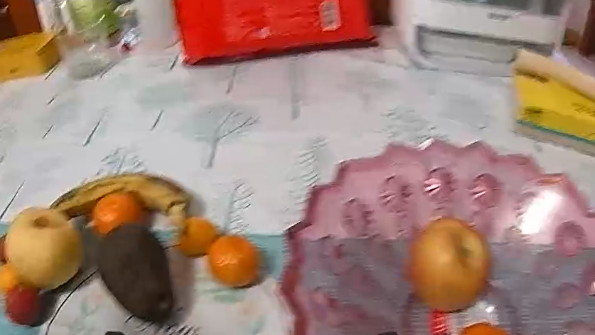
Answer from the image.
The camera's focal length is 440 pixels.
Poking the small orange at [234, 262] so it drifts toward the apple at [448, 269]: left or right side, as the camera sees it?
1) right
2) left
2
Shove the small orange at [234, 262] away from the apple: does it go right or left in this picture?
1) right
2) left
2
